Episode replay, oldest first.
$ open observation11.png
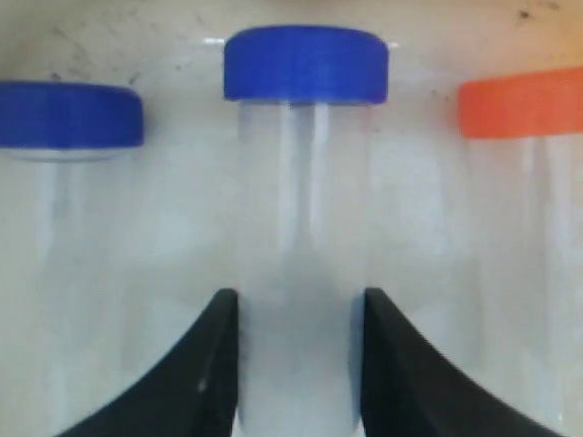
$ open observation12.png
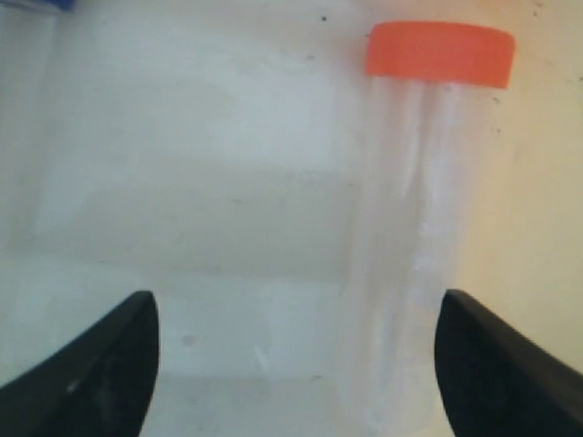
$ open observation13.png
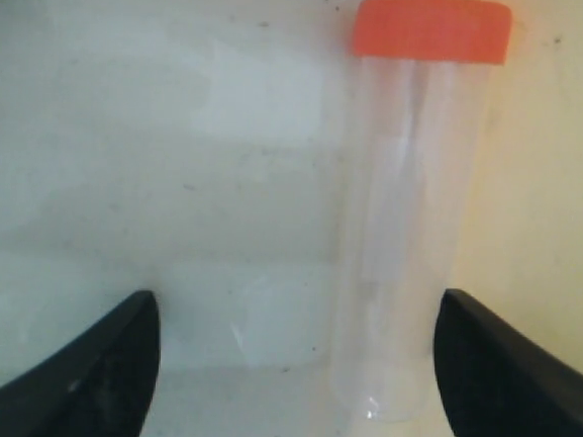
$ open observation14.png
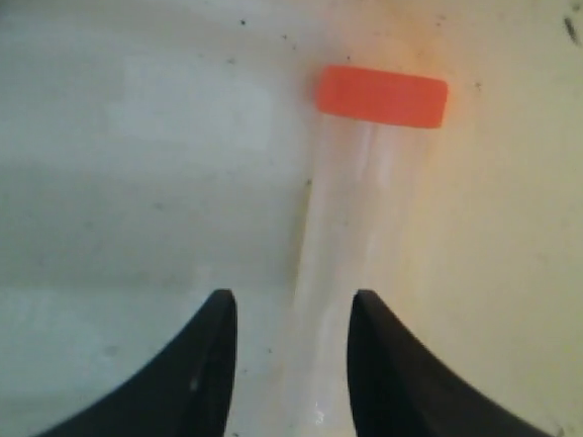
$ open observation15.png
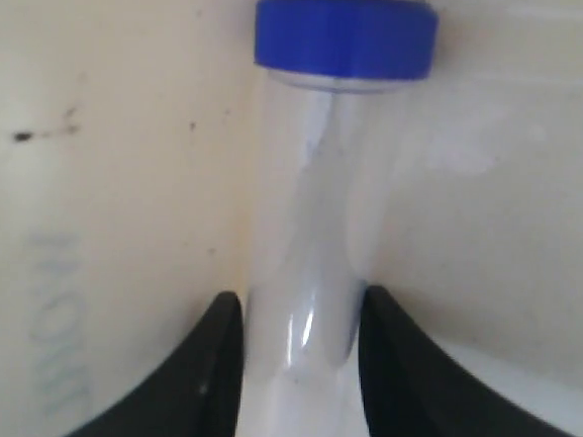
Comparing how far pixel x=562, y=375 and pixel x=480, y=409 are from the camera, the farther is pixel x=562, y=375.
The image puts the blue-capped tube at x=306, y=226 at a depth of 10.2cm.
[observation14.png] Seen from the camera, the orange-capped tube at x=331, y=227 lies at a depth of 15.4cm.
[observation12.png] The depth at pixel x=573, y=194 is 15.4cm.
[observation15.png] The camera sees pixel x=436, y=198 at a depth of 10.3cm.
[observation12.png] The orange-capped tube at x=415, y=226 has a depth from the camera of 14.7cm.
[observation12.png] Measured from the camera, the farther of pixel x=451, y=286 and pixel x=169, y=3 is pixel x=451, y=286.
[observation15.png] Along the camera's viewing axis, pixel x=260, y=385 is 12.2cm out.
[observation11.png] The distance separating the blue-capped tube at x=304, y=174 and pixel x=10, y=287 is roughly 8.6cm.
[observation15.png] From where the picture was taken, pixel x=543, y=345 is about 10.3cm away.
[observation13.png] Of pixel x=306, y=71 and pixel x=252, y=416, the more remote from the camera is pixel x=252, y=416.
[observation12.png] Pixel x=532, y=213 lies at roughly 15.2cm from the camera.
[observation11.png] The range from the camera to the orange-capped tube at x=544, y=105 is 10.2cm.
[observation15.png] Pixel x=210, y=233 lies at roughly 11.2cm from the camera.
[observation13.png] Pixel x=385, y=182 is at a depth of 13.1cm.
